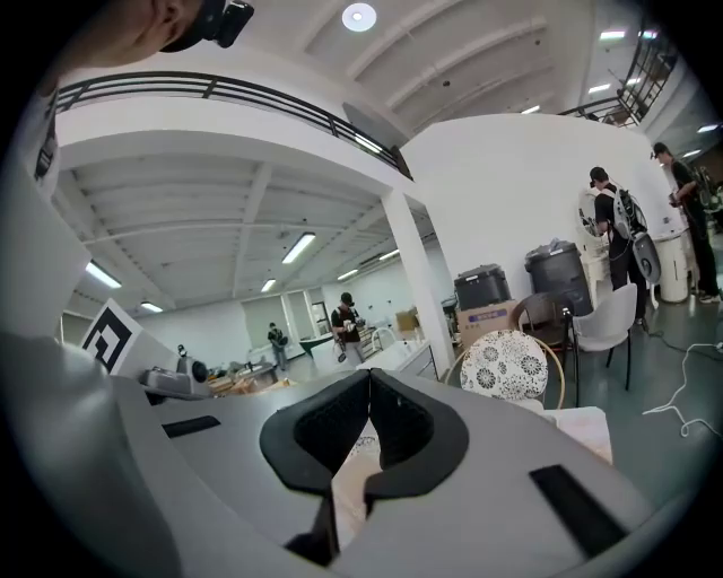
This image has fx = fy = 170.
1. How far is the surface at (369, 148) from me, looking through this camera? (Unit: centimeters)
230 centimeters
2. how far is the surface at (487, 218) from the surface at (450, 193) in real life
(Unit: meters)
0.69 meters
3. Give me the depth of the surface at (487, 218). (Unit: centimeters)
197 centimeters
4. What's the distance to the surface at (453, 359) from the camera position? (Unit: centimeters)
188 centimeters
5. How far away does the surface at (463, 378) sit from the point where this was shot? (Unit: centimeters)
72 centimeters
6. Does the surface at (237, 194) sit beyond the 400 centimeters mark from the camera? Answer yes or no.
No
